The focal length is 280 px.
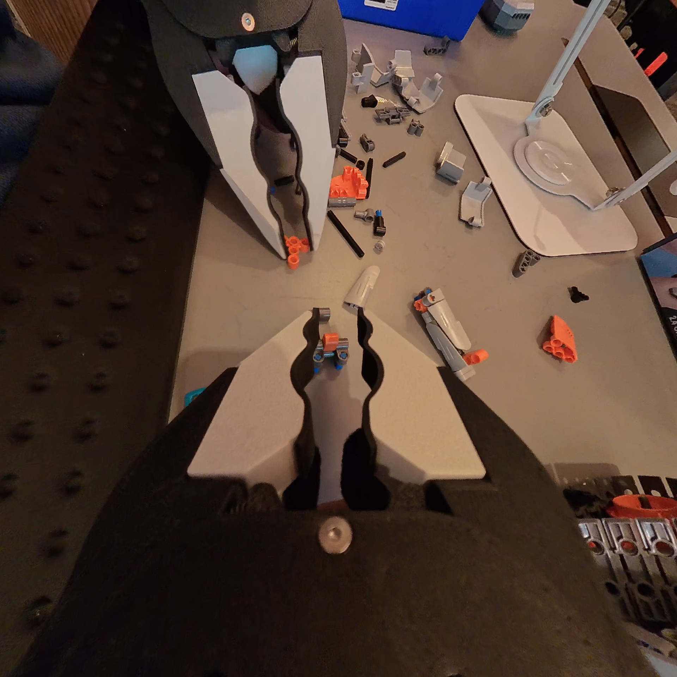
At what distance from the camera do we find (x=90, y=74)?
0.198 metres

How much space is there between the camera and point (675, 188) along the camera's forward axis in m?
0.181

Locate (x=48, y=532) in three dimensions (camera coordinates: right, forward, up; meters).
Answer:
(-0.117, 0.115, -0.078)

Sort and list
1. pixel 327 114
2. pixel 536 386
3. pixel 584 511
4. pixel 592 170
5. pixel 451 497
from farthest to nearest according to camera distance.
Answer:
pixel 592 170 → pixel 536 386 → pixel 584 511 → pixel 327 114 → pixel 451 497

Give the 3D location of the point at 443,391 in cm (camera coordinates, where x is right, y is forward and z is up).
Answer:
(3.1, 8.5, -1.6)

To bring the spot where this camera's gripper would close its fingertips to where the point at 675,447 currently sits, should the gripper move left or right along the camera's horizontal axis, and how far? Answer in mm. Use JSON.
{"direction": "right", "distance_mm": 271}

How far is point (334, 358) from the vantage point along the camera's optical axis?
7.47 inches

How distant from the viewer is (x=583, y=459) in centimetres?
20.7

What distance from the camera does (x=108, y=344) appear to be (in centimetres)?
14.4

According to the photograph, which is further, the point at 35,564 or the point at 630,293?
the point at 630,293

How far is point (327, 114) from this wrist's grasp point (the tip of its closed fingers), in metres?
0.112

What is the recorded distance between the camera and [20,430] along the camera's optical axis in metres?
0.124

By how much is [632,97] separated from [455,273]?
53.9cm

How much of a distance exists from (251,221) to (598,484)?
0.312 metres

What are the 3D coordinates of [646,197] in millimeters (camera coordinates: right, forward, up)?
(391, 361, 179)

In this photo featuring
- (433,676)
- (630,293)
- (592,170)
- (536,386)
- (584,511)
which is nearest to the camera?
(433,676)

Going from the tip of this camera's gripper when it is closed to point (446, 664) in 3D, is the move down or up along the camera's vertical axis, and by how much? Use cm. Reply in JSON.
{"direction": "down", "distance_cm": 5.7}

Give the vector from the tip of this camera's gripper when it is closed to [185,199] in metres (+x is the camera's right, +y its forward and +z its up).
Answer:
(-0.102, 0.036, 0.077)

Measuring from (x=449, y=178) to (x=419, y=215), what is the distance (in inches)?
2.36

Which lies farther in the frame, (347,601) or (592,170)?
(592,170)

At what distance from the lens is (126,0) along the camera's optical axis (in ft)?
0.765

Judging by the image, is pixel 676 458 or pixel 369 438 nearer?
pixel 369 438

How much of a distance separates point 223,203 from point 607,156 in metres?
0.482

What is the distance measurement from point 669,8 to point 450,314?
8.777 ft

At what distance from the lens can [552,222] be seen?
0.290m

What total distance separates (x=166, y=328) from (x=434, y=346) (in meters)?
0.177

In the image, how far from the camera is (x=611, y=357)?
0.248 metres
